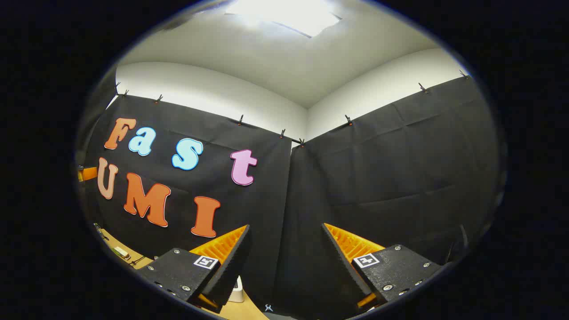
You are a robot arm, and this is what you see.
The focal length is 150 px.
Compute the depth of the spot at pixel <270, 223> in camera coordinates.
The spot at pixel <270, 223> sits about 831 millimeters away.
What's the camera's distance to the spot at pixel <258, 220>?
That's 818 millimeters.
In this picture, how far from the camera is the spot at pixel <334, 198>?
696 millimeters from the camera.
How far away does the spot at pixel <224, 210> sit from the point where this was shot?
Roughly 768 millimeters from the viewpoint.
